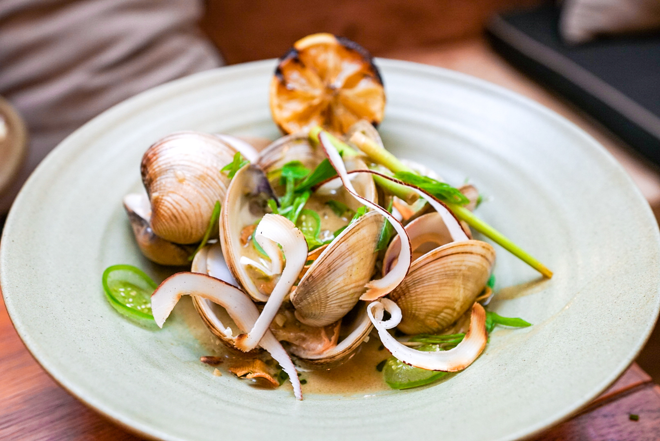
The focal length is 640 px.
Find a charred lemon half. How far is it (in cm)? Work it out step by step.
Pixel: (325, 85)
Edge pixels: (270, 90), (382, 81)
Span in the image = sqrt((382 - 270)^2 + (90 - 81)^2) = 112 px
Real span: about 5.8 cm
Distance = focal length * real span / span in the image = 640 * 5.8 / 112 = 33.1 cm
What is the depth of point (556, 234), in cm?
28.9
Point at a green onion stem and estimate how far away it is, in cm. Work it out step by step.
Pixel: (457, 210)
Edge pixels: (317, 134), (550, 275)
Span in the image = sqrt((550 - 317)^2 + (275 - 134)^2) = 272 px
Real span: about 11.8 cm
Distance = focal length * real span / span in the image = 640 * 11.8 / 272 = 27.8 cm
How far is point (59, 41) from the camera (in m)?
0.415
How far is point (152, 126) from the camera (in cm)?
33.3
